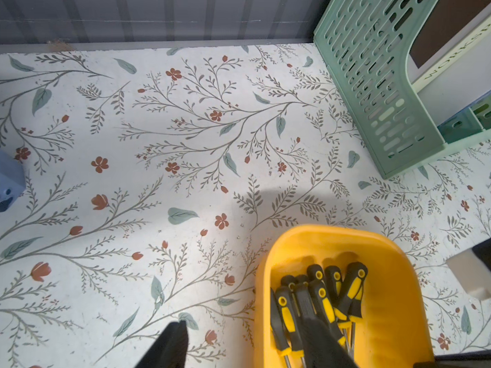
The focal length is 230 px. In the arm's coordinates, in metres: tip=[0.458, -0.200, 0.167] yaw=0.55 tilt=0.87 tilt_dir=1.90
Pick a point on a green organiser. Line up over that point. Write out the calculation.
Green organiser: pixel (367, 31)
Going straight down, the gripper lands at: (205, 311)
Error right in the picture ~ 0.183 m
Error up in the picture ~ 0.312 m
Picture right, in the arm's axes = (cos(yaw), sin(yaw)) = (cos(0.55), sin(0.55)) = (0.853, 0.523)
Picture up, in the arm's axes = (-sin(yaw), cos(yaw)) = (-0.523, 0.853)
Move = error right * picture right + error up * picture up = 0.183 * (0.853, 0.523) + 0.312 * (-0.523, 0.853) = (-0.007, 0.362) m
New position = tip + move = (0.458, -0.200) + (-0.007, 0.362) = (0.451, 0.162) m
Length of the move = sqrt((-0.007)**2 + 0.362**2) = 0.362 m
Lined up before the move (within 0.02 m)? 0.362 >= 0.02, so no
